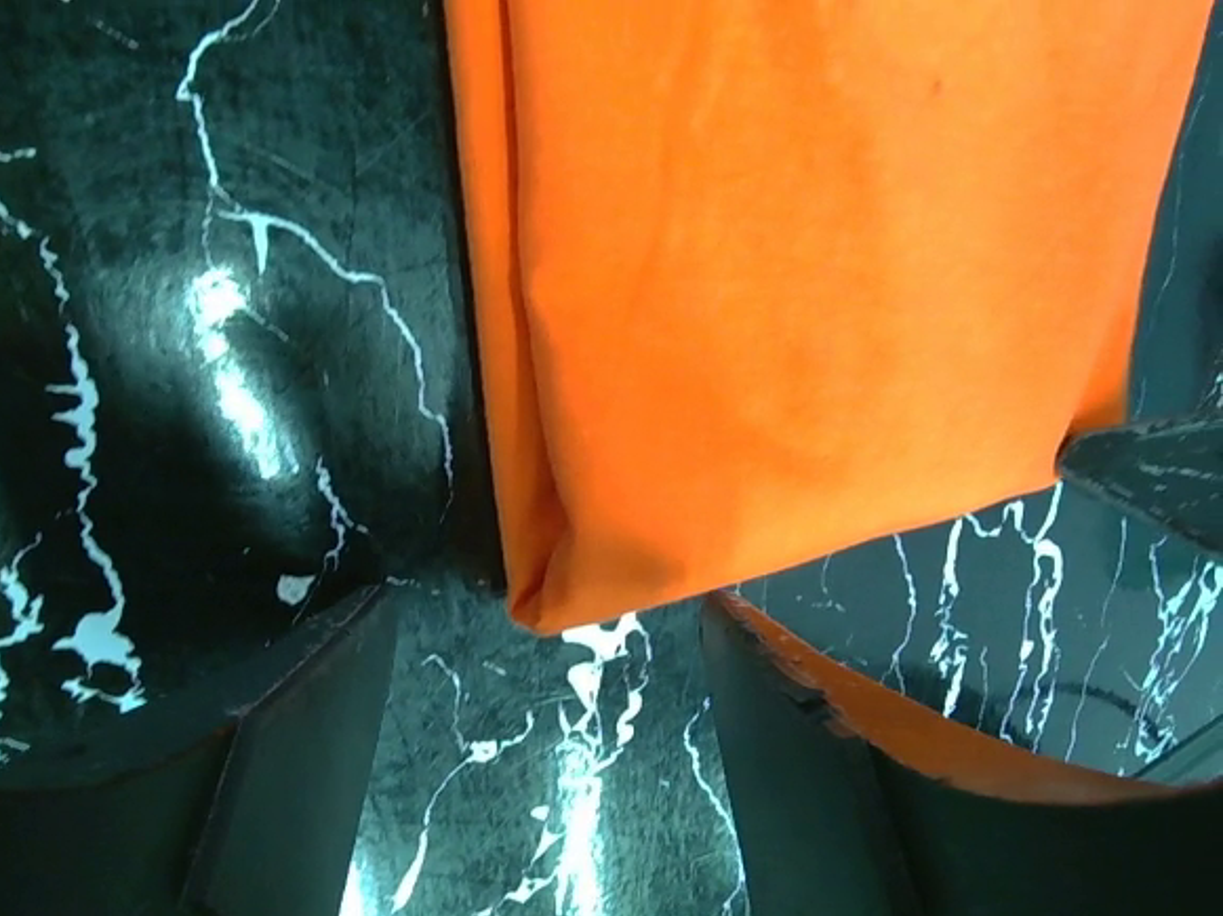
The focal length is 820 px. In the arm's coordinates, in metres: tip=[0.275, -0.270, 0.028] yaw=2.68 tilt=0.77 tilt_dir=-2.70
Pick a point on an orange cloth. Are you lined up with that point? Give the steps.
Orange cloth: pixel (809, 251)
Going straight down, the gripper lands at: (519, 601)
Error right in the picture ≈ 0.059 m
Error up in the picture ≈ 0.066 m
Picture right, in the arm's axes = (cos(yaw), sin(yaw)) = (cos(2.68), sin(2.68)) = (-0.895, 0.445)
Picture up, in the arm's axes = (-sin(yaw), cos(yaw)) = (-0.445, -0.895)
Move = error right × picture right + error up × picture up = 0.059 × (-0.895, 0.445) + 0.066 × (-0.445, -0.895) = (-0.082, -0.033) m
Target = tip + move = (0.275, -0.270) + (-0.082, -0.033) = (0.193, -0.303) m
Length of the move = √((-0.082)² + (-0.033)²) = 0.088 m
Lined up (within 0.02 m)? 0.088 ≥ 0.02, so no
